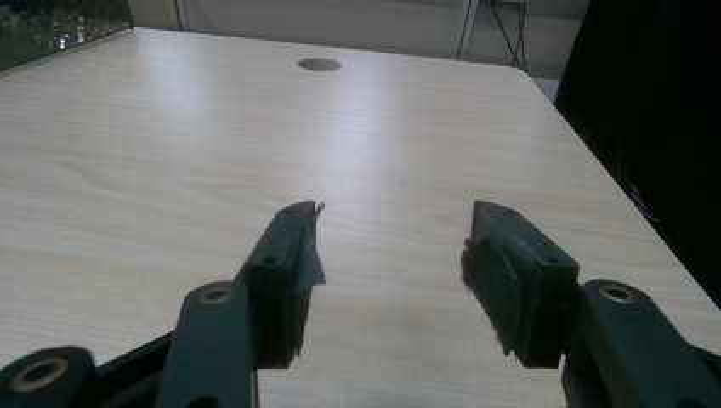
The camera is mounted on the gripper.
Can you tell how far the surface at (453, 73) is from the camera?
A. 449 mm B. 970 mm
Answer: A.
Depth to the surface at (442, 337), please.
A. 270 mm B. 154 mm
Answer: B.
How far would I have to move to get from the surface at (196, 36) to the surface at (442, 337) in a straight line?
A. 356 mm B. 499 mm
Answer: B.
